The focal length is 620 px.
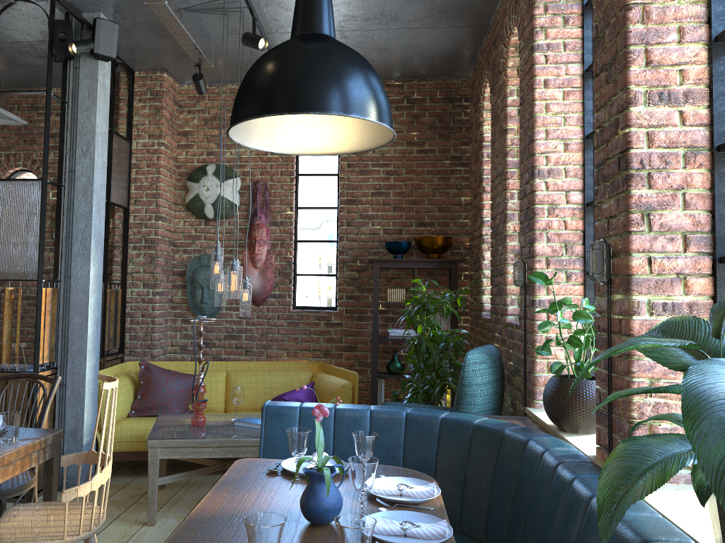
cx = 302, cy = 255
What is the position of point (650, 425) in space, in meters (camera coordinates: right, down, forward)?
(1.06, 0.52, 1.90)

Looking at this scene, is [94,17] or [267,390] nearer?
[94,17]

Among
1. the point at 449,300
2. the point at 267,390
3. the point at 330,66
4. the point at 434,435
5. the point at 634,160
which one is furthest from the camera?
the point at 267,390

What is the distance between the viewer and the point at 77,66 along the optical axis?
4.39 m

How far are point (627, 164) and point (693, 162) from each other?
0.19m

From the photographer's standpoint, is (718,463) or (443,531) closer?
(718,463)

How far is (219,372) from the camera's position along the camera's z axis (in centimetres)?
533

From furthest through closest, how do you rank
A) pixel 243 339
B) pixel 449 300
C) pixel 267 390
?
pixel 243 339 > pixel 267 390 > pixel 449 300

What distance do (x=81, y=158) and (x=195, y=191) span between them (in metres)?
1.45

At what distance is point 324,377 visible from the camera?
517 cm

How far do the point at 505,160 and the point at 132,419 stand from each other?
10.6ft

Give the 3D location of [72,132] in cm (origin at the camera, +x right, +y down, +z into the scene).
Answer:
(-162, -86, 437)

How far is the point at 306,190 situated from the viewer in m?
5.80

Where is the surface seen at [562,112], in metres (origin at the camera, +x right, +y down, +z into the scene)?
(1.31, -0.73, 3.17)

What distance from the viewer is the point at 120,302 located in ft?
17.6

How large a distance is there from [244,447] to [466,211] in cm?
294

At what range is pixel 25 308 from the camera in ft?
19.5

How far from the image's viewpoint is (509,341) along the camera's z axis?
3688 mm

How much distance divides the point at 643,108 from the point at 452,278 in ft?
10.6

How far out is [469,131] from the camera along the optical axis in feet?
18.1

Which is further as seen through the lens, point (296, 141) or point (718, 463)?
point (296, 141)

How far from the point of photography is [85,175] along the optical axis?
14.2ft

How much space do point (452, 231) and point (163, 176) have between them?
2.59m
